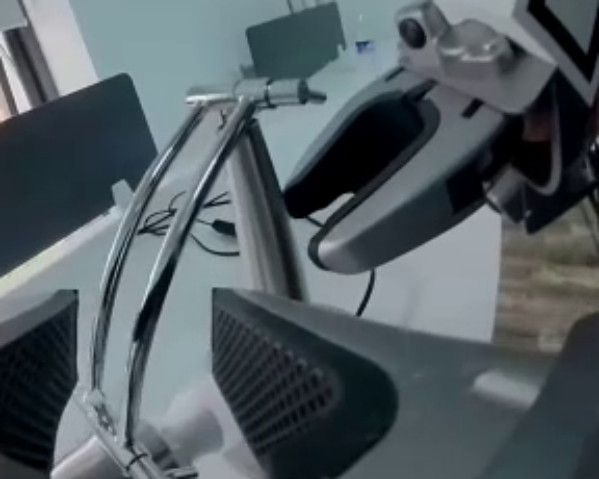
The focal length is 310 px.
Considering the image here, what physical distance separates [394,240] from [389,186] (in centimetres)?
2.2

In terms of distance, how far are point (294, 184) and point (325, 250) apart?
56mm

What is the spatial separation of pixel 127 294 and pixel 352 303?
26.5cm

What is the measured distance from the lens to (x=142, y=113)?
20.92 inches

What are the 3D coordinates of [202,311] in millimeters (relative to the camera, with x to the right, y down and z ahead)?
(-100, 82, 346)

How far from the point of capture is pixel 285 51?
958 mm

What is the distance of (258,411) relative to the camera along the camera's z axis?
9.2cm

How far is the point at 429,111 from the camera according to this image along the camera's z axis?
0.499 feet

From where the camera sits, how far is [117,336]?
320 millimetres

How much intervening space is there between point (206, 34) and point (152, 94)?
12.04 inches

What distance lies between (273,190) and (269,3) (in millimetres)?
1275

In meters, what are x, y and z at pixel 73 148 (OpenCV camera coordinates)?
(-0.374, -0.139, 0.422)

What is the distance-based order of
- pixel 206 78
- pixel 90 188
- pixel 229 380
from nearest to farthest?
pixel 229 380
pixel 90 188
pixel 206 78

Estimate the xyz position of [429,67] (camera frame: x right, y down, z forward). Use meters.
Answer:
(0.074, -0.083, 0.158)

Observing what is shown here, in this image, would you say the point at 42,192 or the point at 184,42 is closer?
the point at 42,192

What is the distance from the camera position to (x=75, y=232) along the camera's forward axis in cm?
48.1

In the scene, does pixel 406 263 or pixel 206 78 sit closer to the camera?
pixel 406 263

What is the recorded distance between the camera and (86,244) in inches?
18.36

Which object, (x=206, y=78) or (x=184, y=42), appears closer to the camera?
(x=184, y=42)

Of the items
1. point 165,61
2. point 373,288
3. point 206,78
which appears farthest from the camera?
point 206,78

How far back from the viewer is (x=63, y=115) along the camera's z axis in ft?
1.27

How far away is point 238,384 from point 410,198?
9.1cm

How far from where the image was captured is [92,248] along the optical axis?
45.8cm
